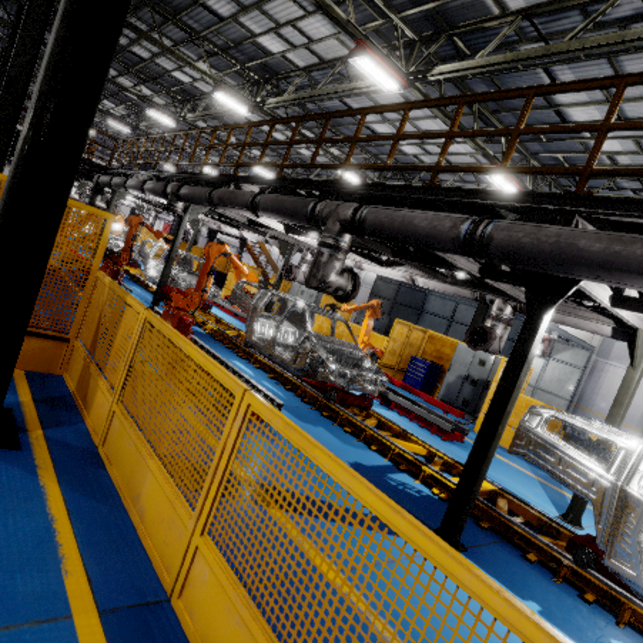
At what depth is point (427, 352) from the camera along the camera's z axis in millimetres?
17356

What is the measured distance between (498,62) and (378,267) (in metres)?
5.33

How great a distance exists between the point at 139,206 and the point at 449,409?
74.6 feet

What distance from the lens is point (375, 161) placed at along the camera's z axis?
22869 mm

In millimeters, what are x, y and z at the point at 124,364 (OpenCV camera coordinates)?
(-1968, 420, 4389)

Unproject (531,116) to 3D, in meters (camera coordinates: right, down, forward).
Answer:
(6.10, -6.08, 13.91)

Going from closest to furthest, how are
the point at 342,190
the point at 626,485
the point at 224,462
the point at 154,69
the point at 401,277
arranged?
1. the point at 224,462
2. the point at 626,485
3. the point at 342,190
4. the point at 401,277
5. the point at 154,69

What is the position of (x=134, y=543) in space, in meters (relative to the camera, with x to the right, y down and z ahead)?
(-1.41, 1.66, 3.34)

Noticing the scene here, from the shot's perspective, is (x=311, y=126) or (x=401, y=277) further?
(x=311, y=126)

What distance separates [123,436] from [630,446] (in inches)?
217

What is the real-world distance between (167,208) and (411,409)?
8.35 meters

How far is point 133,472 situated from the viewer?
380 cm

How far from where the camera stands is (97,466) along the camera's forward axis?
412cm

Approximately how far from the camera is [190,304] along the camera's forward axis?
32.4 ft

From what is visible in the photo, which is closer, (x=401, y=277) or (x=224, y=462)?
(x=224, y=462)

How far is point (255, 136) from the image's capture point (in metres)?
25.4

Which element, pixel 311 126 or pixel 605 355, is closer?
pixel 311 126

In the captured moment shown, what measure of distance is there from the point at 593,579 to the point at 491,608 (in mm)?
5027

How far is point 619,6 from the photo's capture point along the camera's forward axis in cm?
898

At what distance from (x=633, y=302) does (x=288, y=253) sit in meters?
10.6

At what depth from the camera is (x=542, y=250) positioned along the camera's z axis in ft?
15.7

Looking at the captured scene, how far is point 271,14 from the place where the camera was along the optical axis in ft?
42.3

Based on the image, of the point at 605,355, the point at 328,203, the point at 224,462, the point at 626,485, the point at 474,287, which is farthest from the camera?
the point at 605,355
